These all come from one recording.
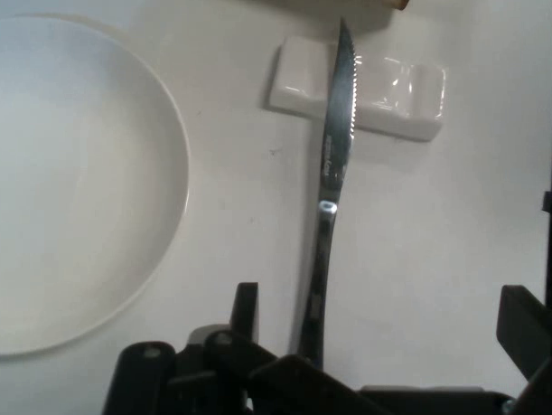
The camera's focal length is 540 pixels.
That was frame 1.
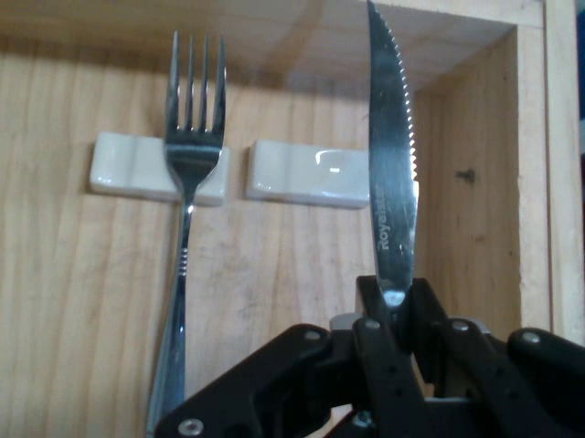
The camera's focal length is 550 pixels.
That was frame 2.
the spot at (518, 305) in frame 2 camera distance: 25.9 centimetres
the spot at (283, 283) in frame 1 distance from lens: 30.8 centimetres
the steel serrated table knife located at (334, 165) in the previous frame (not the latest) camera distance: 30.8 centimetres
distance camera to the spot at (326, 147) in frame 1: 31.0 centimetres
